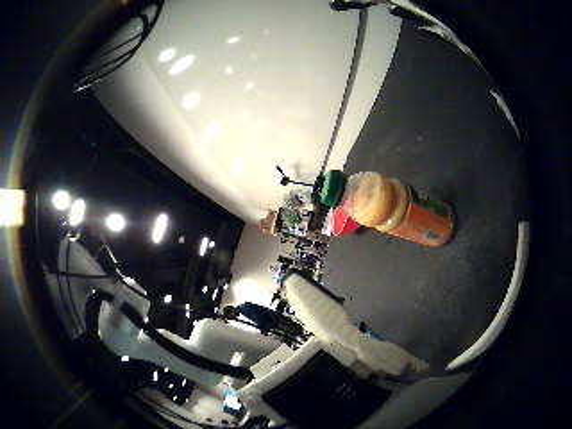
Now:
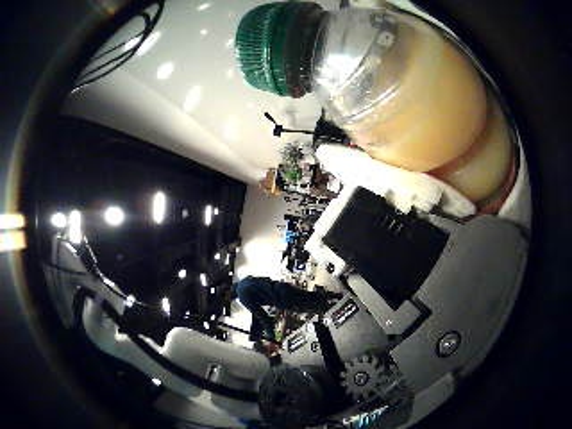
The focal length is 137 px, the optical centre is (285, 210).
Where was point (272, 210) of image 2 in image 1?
[266, 252]
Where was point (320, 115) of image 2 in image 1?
[320, 171]
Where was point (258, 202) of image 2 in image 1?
[253, 244]
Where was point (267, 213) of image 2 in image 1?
[260, 256]
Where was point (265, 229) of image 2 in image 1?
[256, 271]
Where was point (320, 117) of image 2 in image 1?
[320, 172]
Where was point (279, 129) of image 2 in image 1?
[286, 180]
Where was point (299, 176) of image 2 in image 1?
[298, 220]
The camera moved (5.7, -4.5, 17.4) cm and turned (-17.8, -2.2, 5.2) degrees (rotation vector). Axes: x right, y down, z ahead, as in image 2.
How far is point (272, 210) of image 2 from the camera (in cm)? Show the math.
Match in image 1: (266, 252)
Lens distortion: small
Without the rotation = (266, 252) rotated by (17.8, 2.2, -5.2) degrees = (274, 209)
Shift in x = 274 - 272 = 2 px, too small to triangulate
Depth ≈ 639.5 cm
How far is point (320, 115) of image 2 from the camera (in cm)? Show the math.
Match in image 1: (320, 171)
Lens distortion: too large to triangulate
Depth ≈ 93.4 cm
